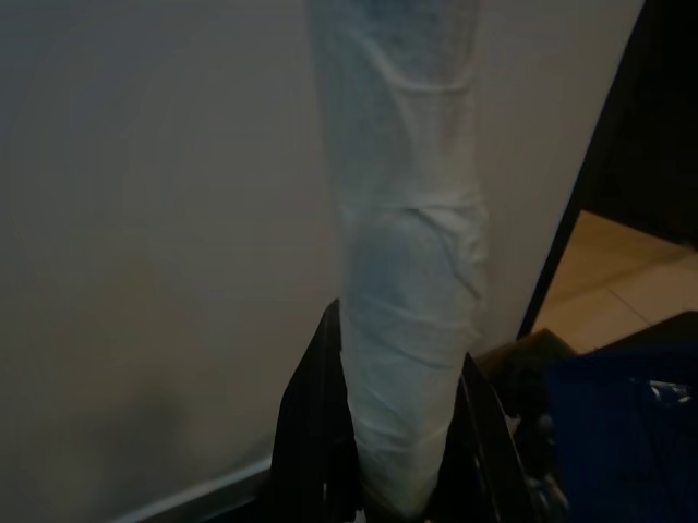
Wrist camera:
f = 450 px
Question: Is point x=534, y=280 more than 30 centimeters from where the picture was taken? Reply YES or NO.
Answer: YES

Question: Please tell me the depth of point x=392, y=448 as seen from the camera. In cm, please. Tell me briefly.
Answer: Around 6.2 centimeters.

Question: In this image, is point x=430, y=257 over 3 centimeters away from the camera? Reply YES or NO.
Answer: YES

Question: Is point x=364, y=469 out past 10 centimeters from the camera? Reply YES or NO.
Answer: NO

